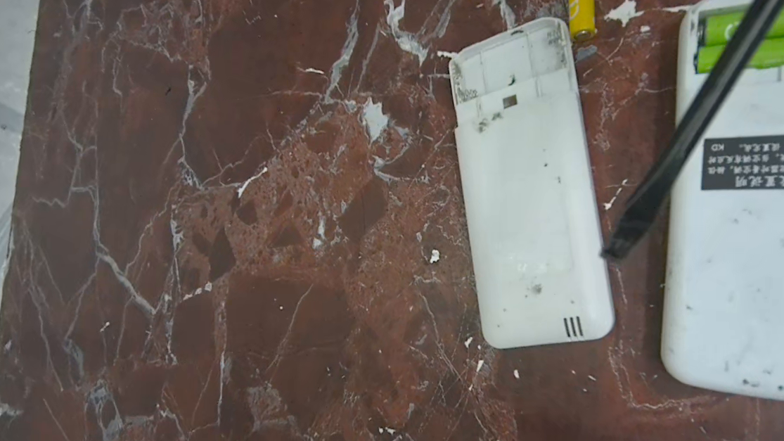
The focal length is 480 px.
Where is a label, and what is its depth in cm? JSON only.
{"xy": [769, 161], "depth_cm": 15.9}
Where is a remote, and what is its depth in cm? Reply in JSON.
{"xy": [761, 288], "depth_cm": 15.9}
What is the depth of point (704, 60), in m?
0.173
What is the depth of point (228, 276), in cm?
29.8
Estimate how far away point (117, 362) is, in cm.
34.5
